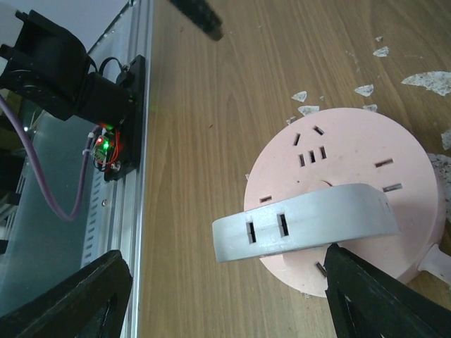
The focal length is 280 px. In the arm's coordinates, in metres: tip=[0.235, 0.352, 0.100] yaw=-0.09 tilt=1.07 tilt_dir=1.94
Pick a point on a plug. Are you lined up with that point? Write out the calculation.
Plug: pixel (304, 222)
Spot straight below the gripper: (230, 265)
Gap right in the picture ≈ 0.028 m
Gap up in the picture ≈ 0.011 m
Picture right, in the arm's axes = (cos(yaw), sin(yaw)) = (cos(-0.09), sin(-0.09)) = (0.996, -0.090)
Picture up, in the arm's axes = (-sin(yaw), cos(yaw)) = (0.090, 0.996)
Move = gap right × picture right + gap up × picture up = 0.028 × (0.996, -0.090) + 0.011 × (0.090, 0.996) = (0.029, 0.008) m
Target = tip + move = (0.235, 0.352) + (0.029, 0.008) = (0.264, 0.360) m
Length of the move = √(0.029² + 0.008²) = 0.030 m
Lined up (within 0.02 m)? 0.030 ≥ 0.02, so no
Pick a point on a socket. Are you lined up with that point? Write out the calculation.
Socket: pixel (338, 165)
Spot straight below the gripper: (230, 265)
Gap right in the picture ≈ 0.028 m
Gap up in the picture ≈ 0.051 m
Picture right, in the arm's axes = (cos(yaw), sin(yaw)) = (cos(-0.09), sin(-0.09)) = (0.996, -0.090)
Picture up, in the arm's axes = (-sin(yaw), cos(yaw)) = (0.090, 0.996)
Move = gap right × picture right + gap up × picture up = 0.028 × (0.996, -0.090) + 0.051 × (0.090, 0.996) = (0.032, 0.048) m
Target = tip + move = (0.235, 0.352) + (0.032, 0.048) = (0.267, 0.400) m
Length of the move = √(0.032² + 0.048²) = 0.058 m
Lined up (within 0.02 m)? 0.058 ≥ 0.02, so no
